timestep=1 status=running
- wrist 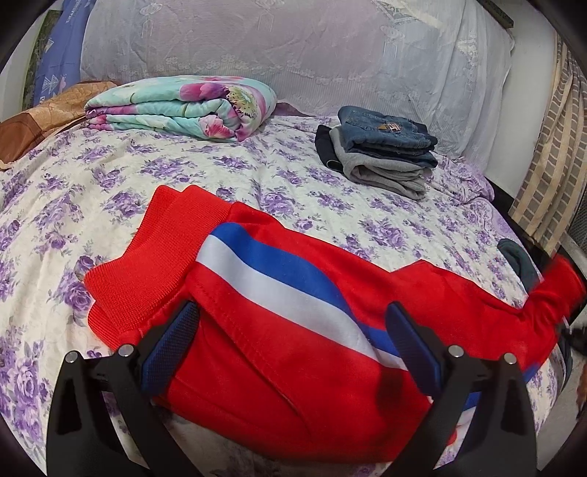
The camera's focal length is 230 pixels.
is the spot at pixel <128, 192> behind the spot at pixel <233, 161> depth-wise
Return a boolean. False
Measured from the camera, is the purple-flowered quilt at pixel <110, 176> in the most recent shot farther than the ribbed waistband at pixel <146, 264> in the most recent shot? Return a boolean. True
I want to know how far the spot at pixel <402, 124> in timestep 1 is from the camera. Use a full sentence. Seen from the camera, the spot at pixel <402, 124> in timestep 1 lies at a depth of 44.7cm.
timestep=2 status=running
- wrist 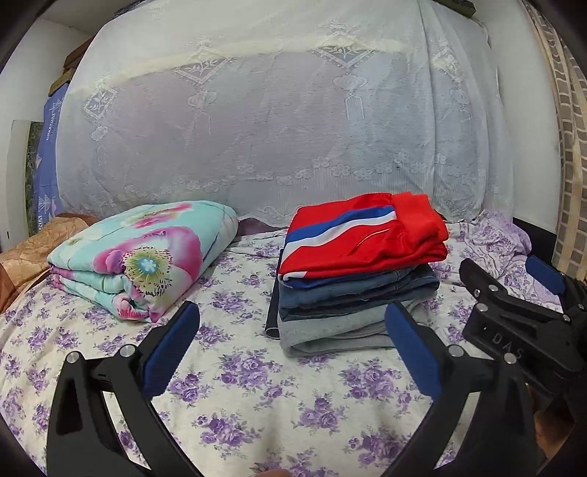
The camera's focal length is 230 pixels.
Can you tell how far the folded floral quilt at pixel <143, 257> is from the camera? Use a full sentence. In this image, the depth of the folded floral quilt at pixel <143, 257> is roughly 31.9cm.
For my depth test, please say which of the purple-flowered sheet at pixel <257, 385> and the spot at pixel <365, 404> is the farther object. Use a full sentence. Between the spot at pixel <365, 404> and the purple-flowered sheet at pixel <257, 385>, the one that lies farther from the camera is the purple-flowered sheet at pixel <257, 385>.
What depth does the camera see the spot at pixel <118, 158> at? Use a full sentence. The spot at pixel <118, 158> appears at a camera distance of 59.1cm.
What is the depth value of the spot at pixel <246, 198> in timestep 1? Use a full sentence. Seen from the camera, the spot at pixel <246, 198> in timestep 1 lies at a depth of 23.4cm.
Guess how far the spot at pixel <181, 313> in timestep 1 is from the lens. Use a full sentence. Seen from the camera, the spot at pixel <181, 313> in timestep 1 lies at a depth of 8.9cm.
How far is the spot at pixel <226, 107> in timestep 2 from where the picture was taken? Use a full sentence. From the lens, the spot at pixel <226, 107> in timestep 2 is about 57.1cm away.
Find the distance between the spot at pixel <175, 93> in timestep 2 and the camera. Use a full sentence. Along the camera's viewing axis, the spot at pixel <175, 93> in timestep 2 is 54.1cm out.
